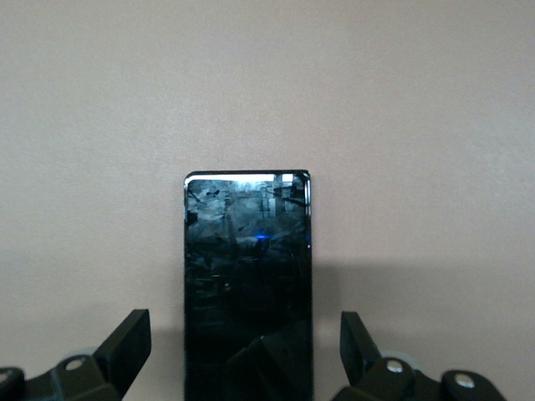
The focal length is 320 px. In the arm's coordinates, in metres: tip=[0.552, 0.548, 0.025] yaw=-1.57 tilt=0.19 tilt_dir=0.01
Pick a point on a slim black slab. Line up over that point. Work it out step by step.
Slim black slab: pixel (247, 285)
Going straight down, the gripper lands at: (250, 311)
Error right in the image ≈ -0.001 m
Error up in the image ≈ 0.014 m
Image right, in the arm's axes = (cos(yaw), sin(yaw)) = (cos(-1.57), sin(-1.57)) = (0.001, -1.000)
Image up, in the arm's axes = (-sin(yaw), cos(yaw)) = (1.000, 0.001)
Move = error right · image right + error up · image up = -0.001 · (0.001, -1.000) + 0.014 · (1.000, 0.001) = (0.014, 0.001) m
Target = tip + move = (0.552, 0.548) + (0.014, 0.001) = (0.566, 0.549) m
Distance to move = √(0.014² + 0.001²) = 0.014 m
Already lined up (within 0.02 m)? 0.014 < 0.02, so yes
